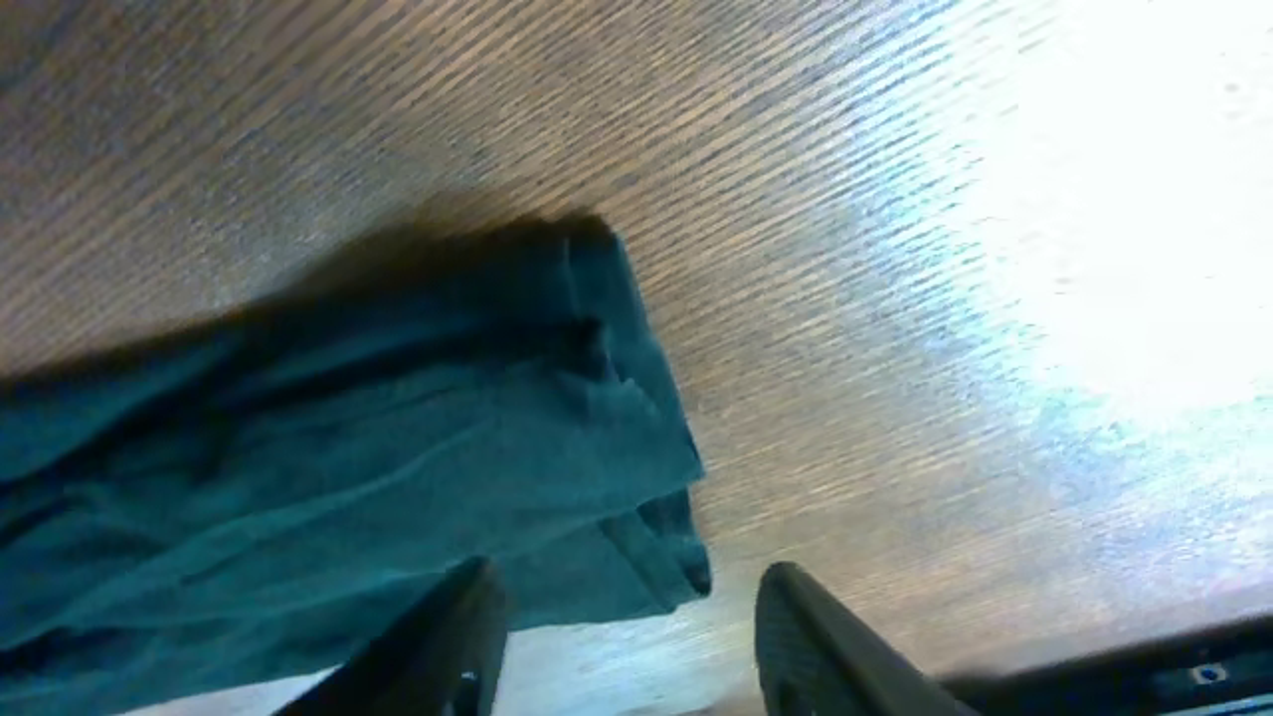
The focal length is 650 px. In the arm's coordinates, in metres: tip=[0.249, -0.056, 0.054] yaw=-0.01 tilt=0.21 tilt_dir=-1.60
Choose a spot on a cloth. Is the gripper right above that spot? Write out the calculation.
Cloth: at (259, 470)
Where the gripper would land: (633, 358)
Gap right in the picture ≈ -0.088 m
Gap up in the picture ≈ -0.027 m
Picture right, in the arm's axes = (cos(yaw), sin(yaw)) = (cos(-0.01), sin(-0.01)) = (1.000, -0.010)
Picture up, in the arm's axes = (-sin(yaw), cos(yaw)) = (0.010, 1.000)
Move = gap right × picture right + gap up × picture up = -0.088 × (1.000, -0.010) + (-0.027) × (0.010, 1.000) = (-0.088, -0.026) m
New position = tip + move = (0.249, -0.056) + (-0.088, -0.026) = (0.161, -0.082) m
Distance to move = √((-0.088)² + (-0.026)²) = 0.092 m
Lined up (within 0.02 m)? 0.092 ≥ 0.02, so no
